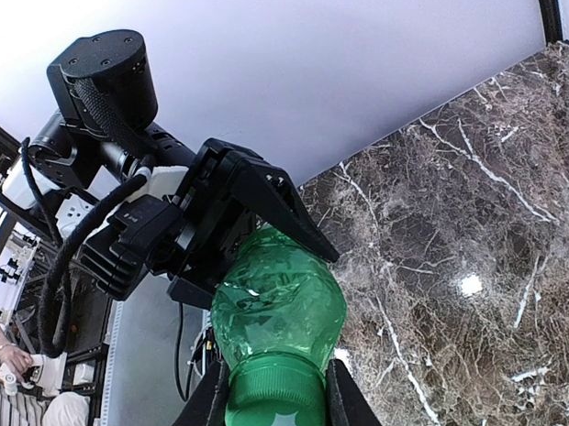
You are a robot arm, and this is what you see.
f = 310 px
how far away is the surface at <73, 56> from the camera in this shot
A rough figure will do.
15 cm
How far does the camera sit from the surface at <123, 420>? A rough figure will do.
50 cm
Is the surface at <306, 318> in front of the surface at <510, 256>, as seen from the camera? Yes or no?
yes
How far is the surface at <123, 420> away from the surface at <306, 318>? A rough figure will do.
65 cm
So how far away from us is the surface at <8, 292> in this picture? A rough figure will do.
226 cm
